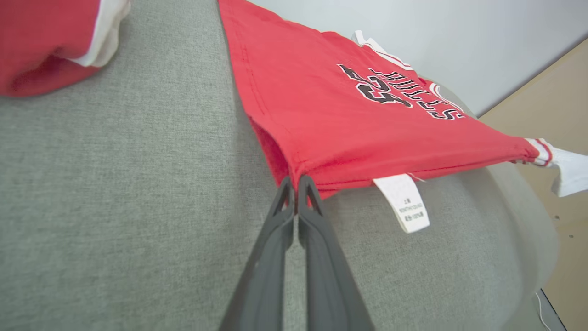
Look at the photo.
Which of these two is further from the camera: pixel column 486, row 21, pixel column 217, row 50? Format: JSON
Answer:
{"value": "pixel column 486, row 21"}
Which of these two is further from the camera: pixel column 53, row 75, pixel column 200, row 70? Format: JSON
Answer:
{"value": "pixel column 200, row 70"}
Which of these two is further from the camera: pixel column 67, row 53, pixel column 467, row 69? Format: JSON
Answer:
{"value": "pixel column 467, row 69"}
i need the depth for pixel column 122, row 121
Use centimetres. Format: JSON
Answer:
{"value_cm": 13.0}
